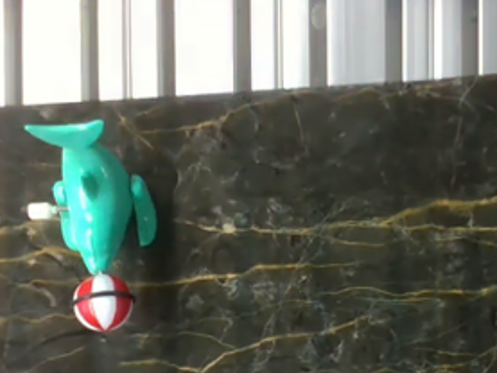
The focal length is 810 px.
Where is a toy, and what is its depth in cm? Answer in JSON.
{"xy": [103, 196], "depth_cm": 39.2}
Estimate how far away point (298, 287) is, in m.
0.428
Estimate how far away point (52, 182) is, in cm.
42.7
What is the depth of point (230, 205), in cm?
42.7
